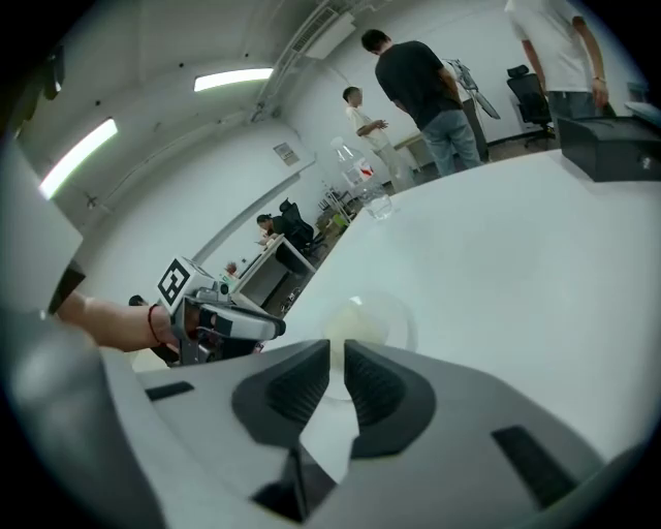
I'd like the distance from the camera to the plate at (398, 315). (Unit: inches) Roughly is fine. -> 7 inches or so.
Of the spot at (437, 324) and the spot at (257, 205), is the latter farther from the camera? True or false? -> True
The spot at (276, 215): less than 170 inches from camera? True or false? -> True
What is the distance between the camera and the spot at (269, 230), in inches? Roughly is fine. -> The depth is 87 inches.
the depth at the spot at (381, 197), in inches? Roughly is fine. -> 14 inches, roughly.
Given the spot at (478, 218) and the spot at (353, 349), return the one closer to the camera. -> The spot at (353, 349), I think.
Compute the norm of the vector from the spot at (276, 215) to the plate at (398, 315). (Unit: inches) Roughly is fine. -> I get 116 inches.
Estimate, in the real 3D scene, the distance from the spot at (257, 205) to the spot at (437, 324). (Unit: inches) Roughly is fine. -> Roughly 118 inches in a straight line.
